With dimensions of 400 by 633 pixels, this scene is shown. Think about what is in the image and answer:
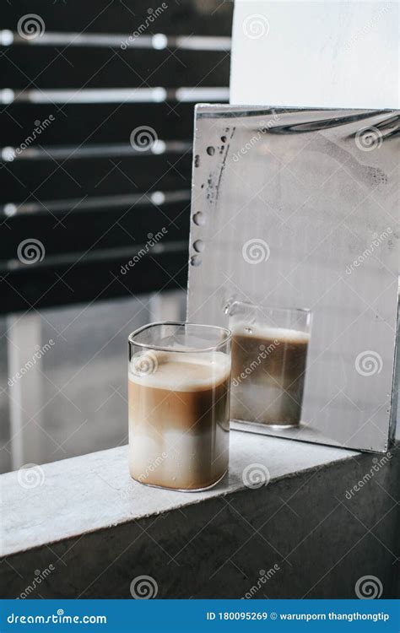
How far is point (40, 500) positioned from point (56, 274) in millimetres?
1942

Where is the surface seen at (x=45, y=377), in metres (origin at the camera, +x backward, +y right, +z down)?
(-2.73, -0.57, 0.23)

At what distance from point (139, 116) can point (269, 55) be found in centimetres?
184

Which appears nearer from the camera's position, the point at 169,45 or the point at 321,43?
the point at 321,43

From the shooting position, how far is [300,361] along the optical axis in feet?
3.49

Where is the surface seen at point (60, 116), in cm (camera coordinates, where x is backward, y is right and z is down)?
(-264, -50, -71)

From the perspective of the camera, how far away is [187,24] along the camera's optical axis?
2.81m

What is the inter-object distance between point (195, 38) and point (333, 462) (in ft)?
7.35

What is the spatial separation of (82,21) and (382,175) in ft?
6.24

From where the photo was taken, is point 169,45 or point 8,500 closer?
point 8,500

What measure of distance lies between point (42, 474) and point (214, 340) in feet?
0.94

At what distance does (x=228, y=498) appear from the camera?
0.93 meters

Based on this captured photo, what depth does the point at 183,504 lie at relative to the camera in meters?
0.90

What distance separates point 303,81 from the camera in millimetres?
1049

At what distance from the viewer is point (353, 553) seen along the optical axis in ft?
3.45

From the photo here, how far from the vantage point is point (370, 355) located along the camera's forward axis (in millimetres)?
1026

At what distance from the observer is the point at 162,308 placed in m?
3.05

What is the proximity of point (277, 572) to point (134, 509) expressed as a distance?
0.24 metres

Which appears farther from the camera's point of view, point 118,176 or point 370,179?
point 118,176

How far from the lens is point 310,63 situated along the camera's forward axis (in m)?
1.04

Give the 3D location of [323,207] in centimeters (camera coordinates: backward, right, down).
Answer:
(-102, 17, -15)
